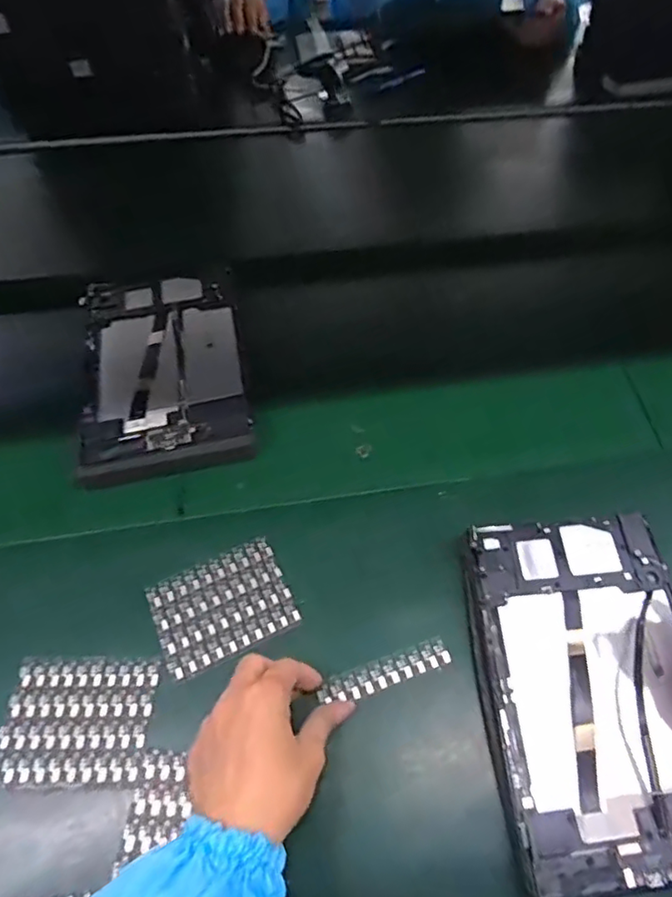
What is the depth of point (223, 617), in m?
0.457
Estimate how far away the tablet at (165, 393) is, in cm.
57.9
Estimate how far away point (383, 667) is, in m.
0.431
